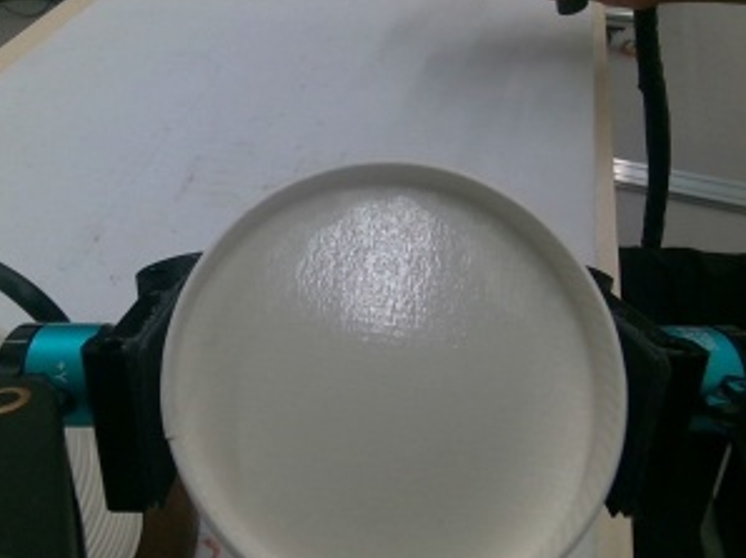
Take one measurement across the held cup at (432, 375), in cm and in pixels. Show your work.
True size ≈ 6.3 cm
Edge pixels: (163, 375), (622, 375)
Size in the image = 622 - 163 = 459 px
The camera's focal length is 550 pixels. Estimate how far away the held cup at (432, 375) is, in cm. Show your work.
Distance = focal length × true size / size in the image = 550 × 6.3 / 459 = 7.5 cm
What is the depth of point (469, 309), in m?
0.079
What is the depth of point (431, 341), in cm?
7.8
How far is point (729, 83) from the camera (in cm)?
144.4
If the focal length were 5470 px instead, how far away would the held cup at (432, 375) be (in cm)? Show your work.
Distance = focal length × true size / size in the image = 5470 × 6.3 / 459 = 75.1 cm
